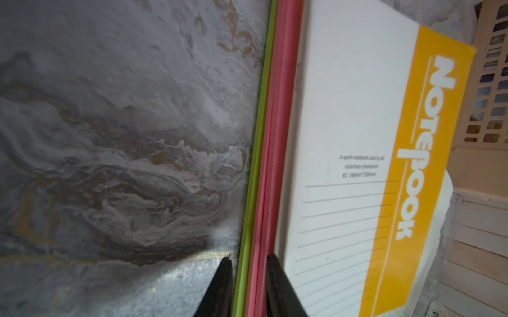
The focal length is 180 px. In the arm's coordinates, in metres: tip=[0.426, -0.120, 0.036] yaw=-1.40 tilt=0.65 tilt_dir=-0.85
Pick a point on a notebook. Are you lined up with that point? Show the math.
Notebook: at (381, 76)
Spot straight below the gripper: (233, 244)
Gap right in the image: about 0.078 m
Gap up in the image: about 0.095 m
Image right, in the arm's axes = (cos(yaw), sin(yaw)) = (cos(-1.40), sin(-1.40)) = (0.170, -0.985)
Image up, in the arm's axes = (-sin(yaw), cos(yaw)) = (0.985, 0.170)
Move = gap right * image right + gap up * image up = 0.078 * (0.170, -0.985) + 0.095 * (0.985, 0.170) = (0.107, -0.061) m
Goal = tip + move = (0.426, -0.120) + (0.107, -0.061) = (0.533, -0.181) m
Length of the move = sqrt(0.107^2 + (-0.061)^2) = 0.123 m
Lined up (within 0.02 m)? 0.123 >= 0.02, so no
